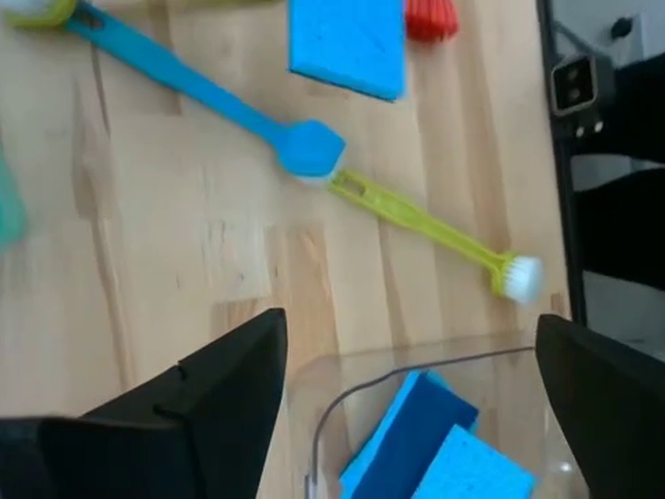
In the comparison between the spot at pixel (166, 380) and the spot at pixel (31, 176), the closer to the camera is the spot at pixel (166, 380).
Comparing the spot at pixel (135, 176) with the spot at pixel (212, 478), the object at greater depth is the spot at pixel (135, 176).
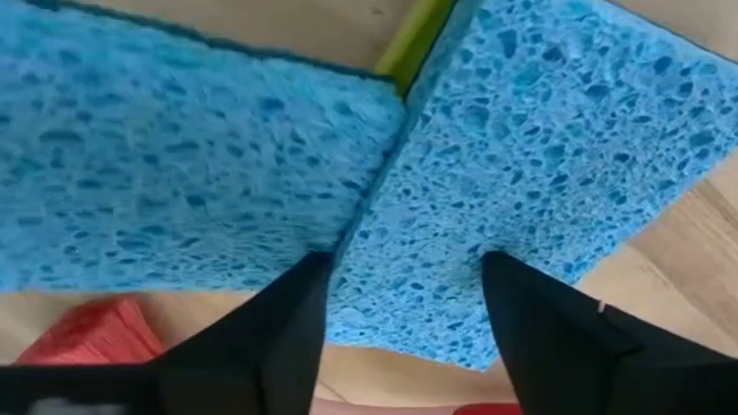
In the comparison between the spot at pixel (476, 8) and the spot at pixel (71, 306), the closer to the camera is the spot at pixel (476, 8).
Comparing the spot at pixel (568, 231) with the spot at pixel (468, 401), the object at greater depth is the spot at pixel (468, 401).
